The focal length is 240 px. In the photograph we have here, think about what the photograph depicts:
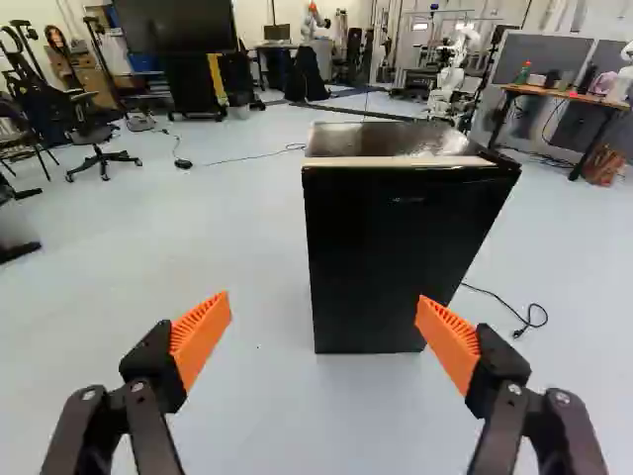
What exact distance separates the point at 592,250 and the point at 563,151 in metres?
1.800

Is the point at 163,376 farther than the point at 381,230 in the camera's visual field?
No

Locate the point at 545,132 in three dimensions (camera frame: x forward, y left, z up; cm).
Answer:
(268.5, -255.4, 134.1)

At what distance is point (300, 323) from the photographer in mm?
1099

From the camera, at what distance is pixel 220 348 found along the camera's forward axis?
1000 mm

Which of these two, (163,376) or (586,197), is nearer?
(163,376)

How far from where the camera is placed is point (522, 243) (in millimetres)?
1582

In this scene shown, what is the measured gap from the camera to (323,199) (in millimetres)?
530

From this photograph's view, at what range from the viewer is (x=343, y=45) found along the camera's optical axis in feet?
23.629

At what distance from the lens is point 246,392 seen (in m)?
0.871

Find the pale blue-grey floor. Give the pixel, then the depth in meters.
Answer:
[247, 396], 0.861 meters

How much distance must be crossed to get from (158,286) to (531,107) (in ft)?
13.380

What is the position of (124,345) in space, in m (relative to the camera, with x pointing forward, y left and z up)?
(1.003, 0.871, -0.426)

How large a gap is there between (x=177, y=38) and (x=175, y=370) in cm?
445.2

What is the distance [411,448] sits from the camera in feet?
2.468

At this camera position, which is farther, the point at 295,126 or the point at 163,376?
the point at 295,126

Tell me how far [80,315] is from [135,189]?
143.9 cm

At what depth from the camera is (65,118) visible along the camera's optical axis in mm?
1715
